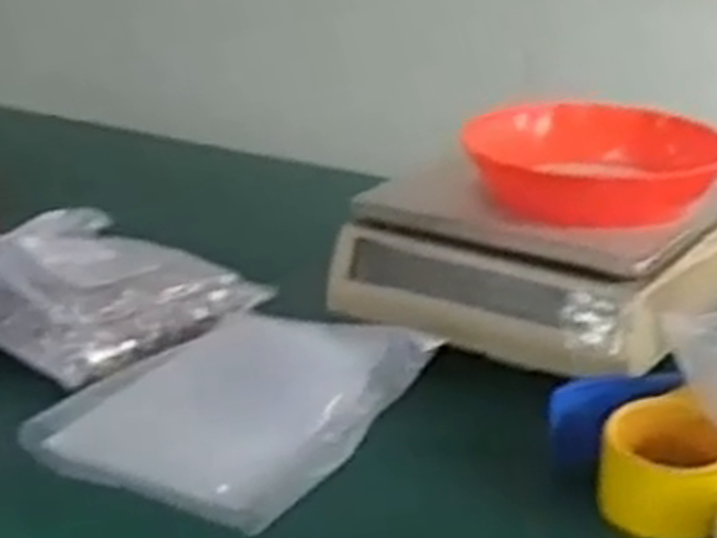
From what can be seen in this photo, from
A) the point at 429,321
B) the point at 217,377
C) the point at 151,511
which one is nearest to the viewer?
the point at 151,511

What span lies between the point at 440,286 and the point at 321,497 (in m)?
0.237

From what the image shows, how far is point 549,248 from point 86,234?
396 millimetres

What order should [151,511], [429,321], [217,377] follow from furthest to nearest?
[429,321] → [217,377] → [151,511]

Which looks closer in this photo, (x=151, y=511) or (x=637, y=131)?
(x=151, y=511)

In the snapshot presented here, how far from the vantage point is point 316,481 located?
0.809m

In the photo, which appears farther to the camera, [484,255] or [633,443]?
[484,255]

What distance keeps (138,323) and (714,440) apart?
1.444 feet

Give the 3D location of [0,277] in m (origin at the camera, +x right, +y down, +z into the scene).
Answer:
(-0.265, 0.006, 0.967)

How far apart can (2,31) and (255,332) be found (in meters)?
1.160

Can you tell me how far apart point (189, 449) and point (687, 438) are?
328 millimetres

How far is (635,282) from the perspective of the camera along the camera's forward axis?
0.903 metres

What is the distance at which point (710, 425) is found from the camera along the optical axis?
30.77 inches

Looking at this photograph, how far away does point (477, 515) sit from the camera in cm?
77.4

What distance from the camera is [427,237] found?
0.969 m

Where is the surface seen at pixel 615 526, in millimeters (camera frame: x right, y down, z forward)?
(158, 157, 778)

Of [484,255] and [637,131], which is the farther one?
[637,131]

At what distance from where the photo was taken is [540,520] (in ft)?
2.533

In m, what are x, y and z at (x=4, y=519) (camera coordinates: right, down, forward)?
(-0.209, 0.148, 0.767)

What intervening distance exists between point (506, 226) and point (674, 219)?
12.7 centimetres

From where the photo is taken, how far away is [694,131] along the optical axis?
1.047m

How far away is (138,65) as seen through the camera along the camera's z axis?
197.7 centimetres

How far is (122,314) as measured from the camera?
0.979 m
